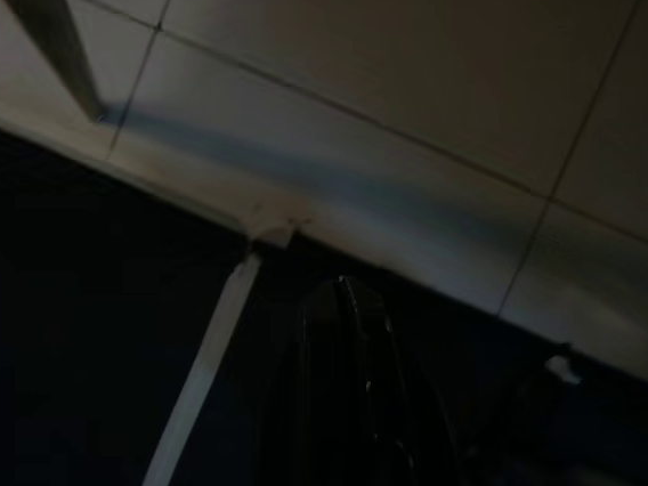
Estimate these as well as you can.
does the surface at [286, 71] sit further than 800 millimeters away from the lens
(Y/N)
N
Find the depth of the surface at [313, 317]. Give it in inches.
Close to 3.6 inches.
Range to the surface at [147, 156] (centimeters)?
Maybe 61.1 centimeters.
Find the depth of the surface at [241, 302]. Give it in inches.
The camera is 24.6 inches from the surface at [241, 302].
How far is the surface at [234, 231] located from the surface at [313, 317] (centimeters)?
Estimated: 54.5 centimeters.
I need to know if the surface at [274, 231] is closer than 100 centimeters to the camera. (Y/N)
Y
